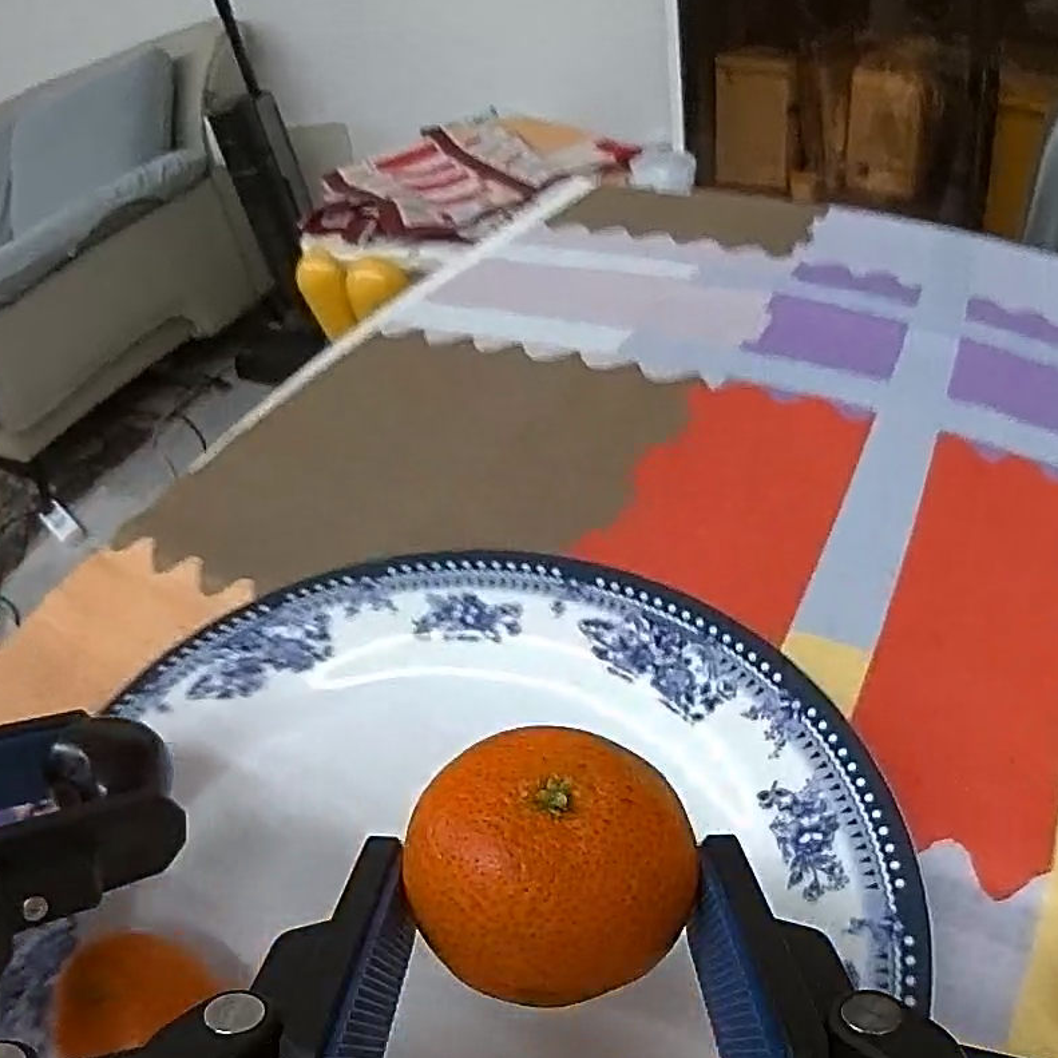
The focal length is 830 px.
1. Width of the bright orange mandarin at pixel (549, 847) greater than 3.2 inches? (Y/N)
N.
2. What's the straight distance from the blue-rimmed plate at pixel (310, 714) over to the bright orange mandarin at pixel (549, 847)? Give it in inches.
5.1 inches.
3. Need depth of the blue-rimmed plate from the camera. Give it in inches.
8.4 inches.
